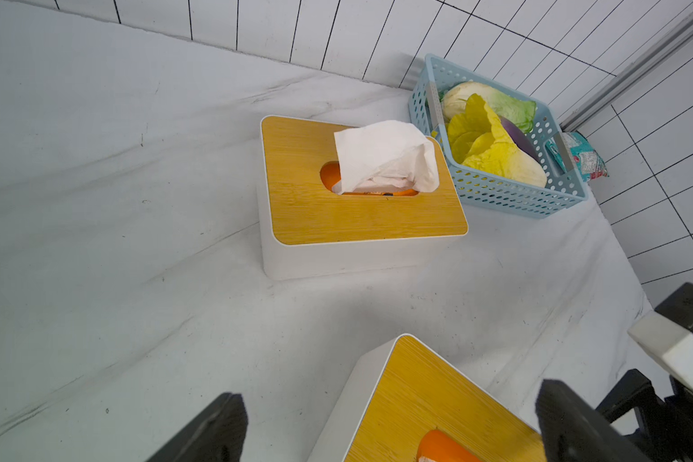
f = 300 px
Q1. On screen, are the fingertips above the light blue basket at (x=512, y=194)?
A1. No.

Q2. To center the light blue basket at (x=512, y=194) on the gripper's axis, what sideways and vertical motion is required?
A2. 212 millimetres to the right / 75 millimetres down.

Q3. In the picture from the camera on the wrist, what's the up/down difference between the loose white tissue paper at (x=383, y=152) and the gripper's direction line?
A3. 25 millimetres up.

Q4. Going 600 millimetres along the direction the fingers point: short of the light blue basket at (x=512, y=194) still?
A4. No.

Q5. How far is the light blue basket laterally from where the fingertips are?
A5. 212 millimetres to the right.

